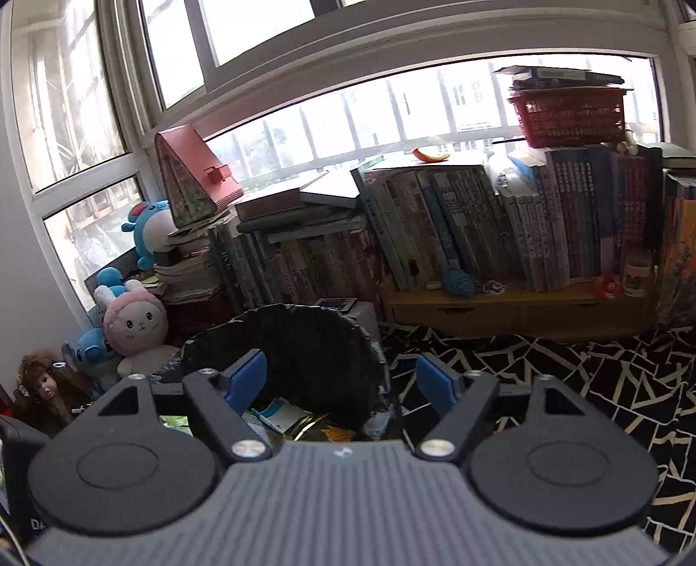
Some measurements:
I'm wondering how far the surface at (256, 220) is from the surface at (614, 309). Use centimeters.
69.1 cm
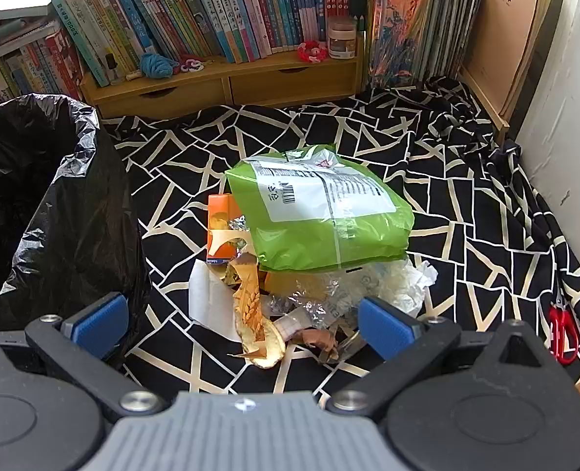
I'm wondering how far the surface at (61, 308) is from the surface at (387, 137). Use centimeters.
53.4 cm
